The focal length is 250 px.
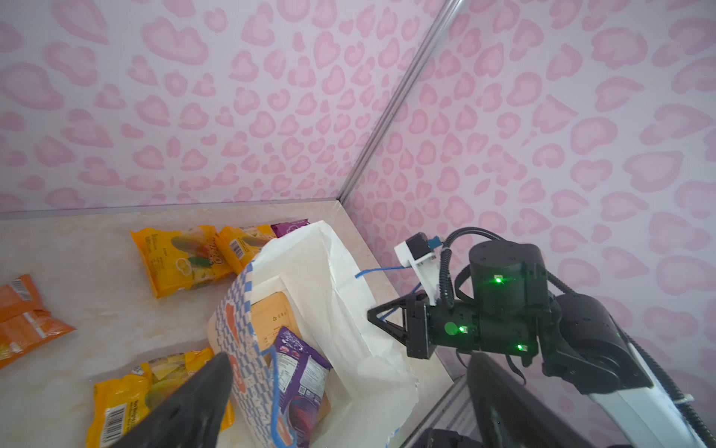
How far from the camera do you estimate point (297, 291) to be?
536 millimetres

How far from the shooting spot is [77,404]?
0.378 meters

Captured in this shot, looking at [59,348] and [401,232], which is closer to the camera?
[59,348]

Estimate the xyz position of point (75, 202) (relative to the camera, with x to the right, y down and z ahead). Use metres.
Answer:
(-0.609, -0.045, 0.557)

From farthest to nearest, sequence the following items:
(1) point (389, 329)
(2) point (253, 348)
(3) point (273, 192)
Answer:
(3) point (273, 192), (1) point (389, 329), (2) point (253, 348)

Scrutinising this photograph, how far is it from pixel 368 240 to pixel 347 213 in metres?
0.151

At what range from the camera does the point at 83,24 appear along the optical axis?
38.9cm

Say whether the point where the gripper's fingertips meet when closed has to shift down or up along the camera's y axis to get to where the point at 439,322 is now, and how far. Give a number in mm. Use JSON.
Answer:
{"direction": "down", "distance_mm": 67}

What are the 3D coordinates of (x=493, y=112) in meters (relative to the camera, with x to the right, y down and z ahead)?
(0.375, -0.271, 0.650)

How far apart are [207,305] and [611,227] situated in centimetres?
86.8

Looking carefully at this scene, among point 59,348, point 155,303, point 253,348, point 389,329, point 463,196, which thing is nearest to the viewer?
point 253,348

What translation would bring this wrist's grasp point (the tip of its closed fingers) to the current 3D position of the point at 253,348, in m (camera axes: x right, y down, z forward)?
(-0.105, 0.078, 0.184)

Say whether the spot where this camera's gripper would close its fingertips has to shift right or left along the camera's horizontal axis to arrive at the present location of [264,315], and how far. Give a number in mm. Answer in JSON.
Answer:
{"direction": "left", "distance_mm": 179}

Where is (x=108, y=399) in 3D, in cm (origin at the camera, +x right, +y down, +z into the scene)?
(-35.6, 24.3, 37.0)

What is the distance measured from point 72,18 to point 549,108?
0.896 meters

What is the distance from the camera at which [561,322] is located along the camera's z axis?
0.873ft

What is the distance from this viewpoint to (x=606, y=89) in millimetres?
502

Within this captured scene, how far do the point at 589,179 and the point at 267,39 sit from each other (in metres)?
0.740

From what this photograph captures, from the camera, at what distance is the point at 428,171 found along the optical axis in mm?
799

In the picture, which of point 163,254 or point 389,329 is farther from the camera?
point 163,254

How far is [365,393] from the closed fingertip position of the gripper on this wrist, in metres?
0.420

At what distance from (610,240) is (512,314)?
0.442 metres

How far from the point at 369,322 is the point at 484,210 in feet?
1.582

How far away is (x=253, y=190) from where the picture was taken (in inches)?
31.63

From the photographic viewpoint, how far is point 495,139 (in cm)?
65.3

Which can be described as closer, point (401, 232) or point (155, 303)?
point (155, 303)

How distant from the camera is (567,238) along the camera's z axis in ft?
1.863
